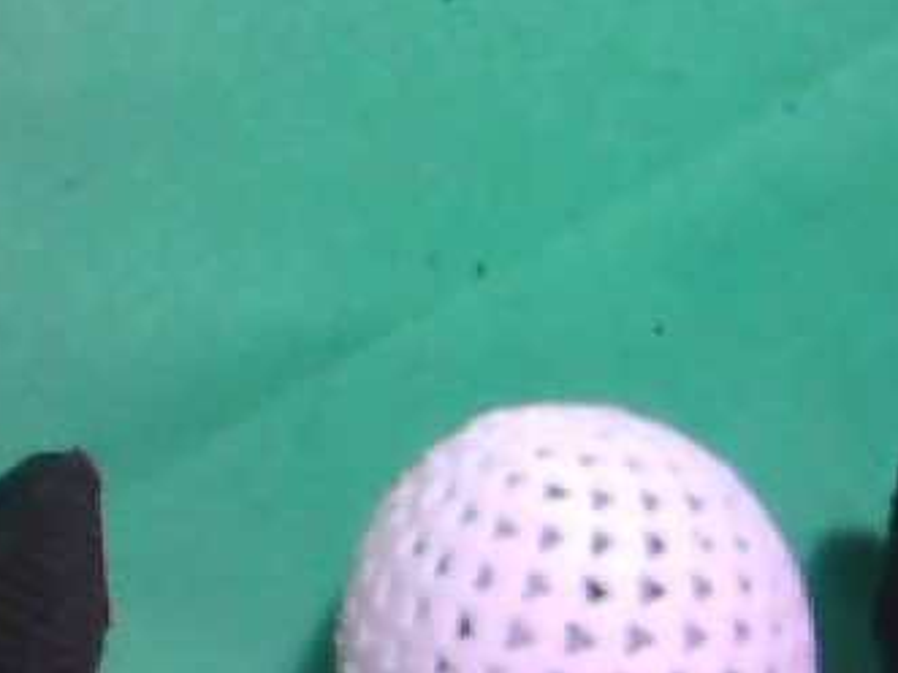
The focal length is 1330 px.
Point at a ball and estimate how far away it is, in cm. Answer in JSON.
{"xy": [576, 628], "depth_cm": 10.0}
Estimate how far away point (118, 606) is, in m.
0.11
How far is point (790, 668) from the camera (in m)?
0.11
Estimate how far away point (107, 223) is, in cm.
14.4
